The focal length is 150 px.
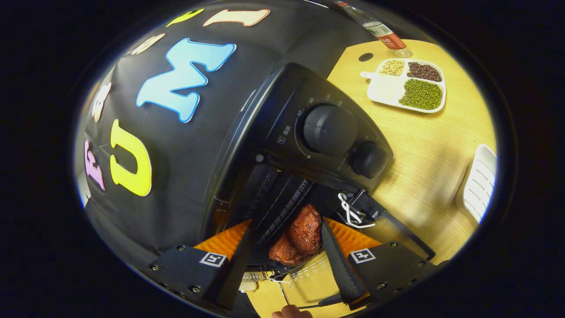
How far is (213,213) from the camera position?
10.0 cm

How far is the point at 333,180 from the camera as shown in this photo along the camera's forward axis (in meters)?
0.125

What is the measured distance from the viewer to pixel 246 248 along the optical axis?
9.9 cm

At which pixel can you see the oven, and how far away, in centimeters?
(309, 132), 8.3 centimeters

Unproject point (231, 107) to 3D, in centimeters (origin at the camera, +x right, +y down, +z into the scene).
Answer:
(-15.7, -18.4, 37.4)

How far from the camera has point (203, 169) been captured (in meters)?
0.431

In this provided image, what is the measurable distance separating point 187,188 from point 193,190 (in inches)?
1.01

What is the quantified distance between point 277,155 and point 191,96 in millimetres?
426

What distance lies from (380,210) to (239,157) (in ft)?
0.502

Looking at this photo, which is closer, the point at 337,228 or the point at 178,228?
the point at 337,228

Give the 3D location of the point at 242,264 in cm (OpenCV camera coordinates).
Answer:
(-3.2, 9.2, 8.0)

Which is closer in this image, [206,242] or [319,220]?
[206,242]

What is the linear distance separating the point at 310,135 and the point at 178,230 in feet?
2.355

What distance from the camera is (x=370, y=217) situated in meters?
0.126

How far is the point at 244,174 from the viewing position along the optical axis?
0.092 meters

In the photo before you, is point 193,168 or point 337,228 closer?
point 337,228

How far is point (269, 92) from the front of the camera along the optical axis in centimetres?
7.1

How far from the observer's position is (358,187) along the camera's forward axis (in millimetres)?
147
